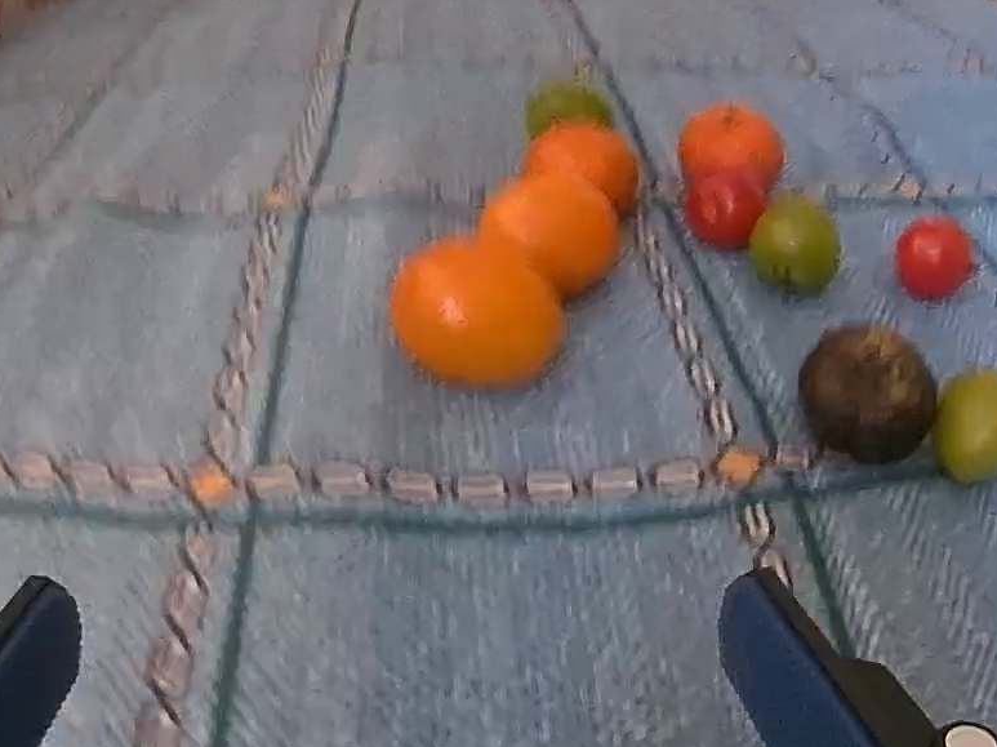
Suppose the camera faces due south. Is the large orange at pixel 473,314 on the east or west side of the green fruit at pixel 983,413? east
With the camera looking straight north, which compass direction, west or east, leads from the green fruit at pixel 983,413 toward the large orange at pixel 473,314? west
